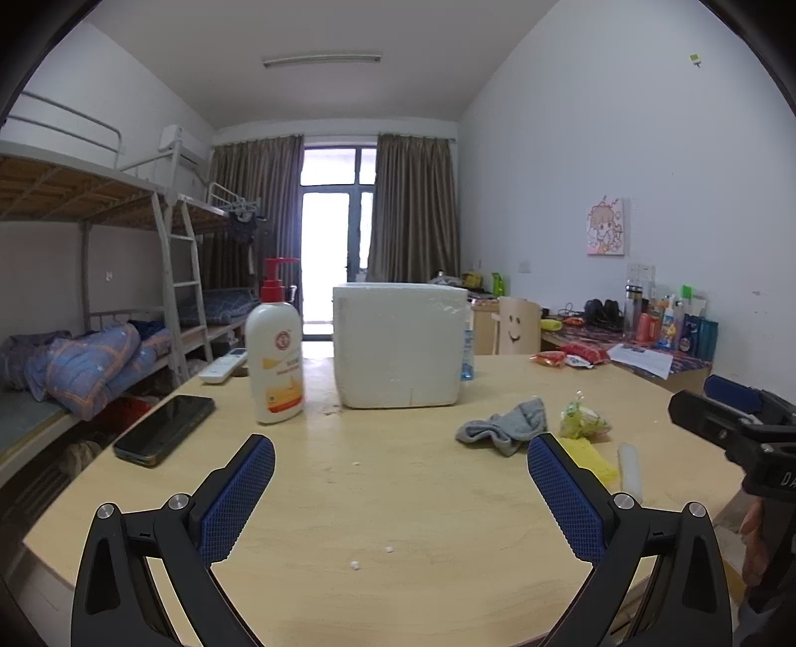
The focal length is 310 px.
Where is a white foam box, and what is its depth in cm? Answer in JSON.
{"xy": [399, 335], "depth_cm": 38.4}
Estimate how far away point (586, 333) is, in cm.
101.7
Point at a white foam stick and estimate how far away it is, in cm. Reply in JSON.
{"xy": [628, 455], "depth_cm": 25.6}
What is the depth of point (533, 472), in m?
0.10
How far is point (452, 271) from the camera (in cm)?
372.5
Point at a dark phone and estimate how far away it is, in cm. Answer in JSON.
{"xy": [153, 439], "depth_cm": 24.9}
